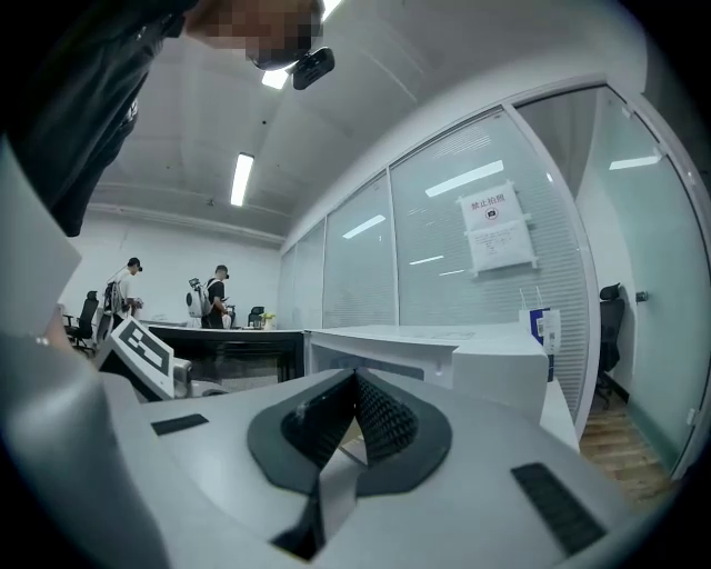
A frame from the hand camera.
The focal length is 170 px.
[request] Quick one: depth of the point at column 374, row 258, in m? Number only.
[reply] 1.36
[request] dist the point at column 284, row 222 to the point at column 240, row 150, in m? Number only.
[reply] 1.90
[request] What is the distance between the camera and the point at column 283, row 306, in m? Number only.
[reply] 3.10
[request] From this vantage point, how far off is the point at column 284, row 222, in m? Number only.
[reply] 3.77
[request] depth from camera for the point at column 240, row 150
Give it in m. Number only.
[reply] 2.03
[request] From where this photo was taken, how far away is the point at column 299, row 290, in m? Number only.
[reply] 2.54
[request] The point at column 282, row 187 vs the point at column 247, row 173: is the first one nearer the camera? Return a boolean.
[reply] False
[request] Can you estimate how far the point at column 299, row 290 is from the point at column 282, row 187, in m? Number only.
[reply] 2.16
